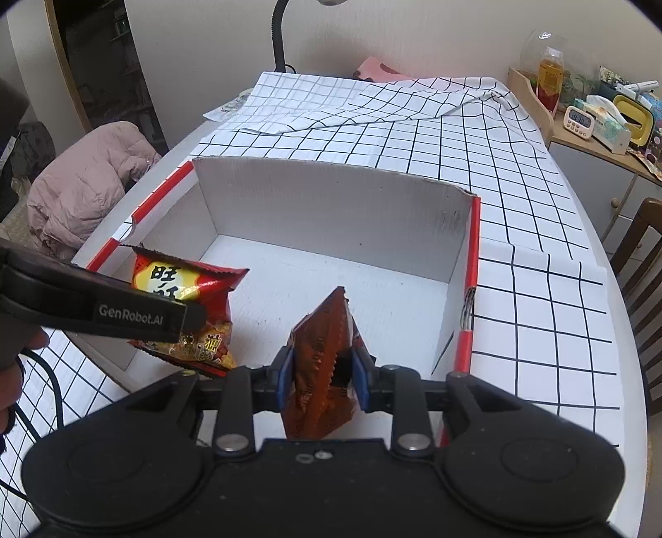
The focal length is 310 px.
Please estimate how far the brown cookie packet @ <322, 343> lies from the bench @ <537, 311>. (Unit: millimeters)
Looks like 254 mm.
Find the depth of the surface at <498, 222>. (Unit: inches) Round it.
I'd say 13 in.
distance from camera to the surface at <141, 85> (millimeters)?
It's about 2203 mm away.
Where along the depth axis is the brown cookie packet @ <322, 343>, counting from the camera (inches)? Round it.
The camera is 5 in from the brown cookie packet @ <322, 343>.
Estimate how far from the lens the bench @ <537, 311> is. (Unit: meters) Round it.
Somewhere near 0.26 m.
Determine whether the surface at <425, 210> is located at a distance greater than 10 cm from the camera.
Yes.
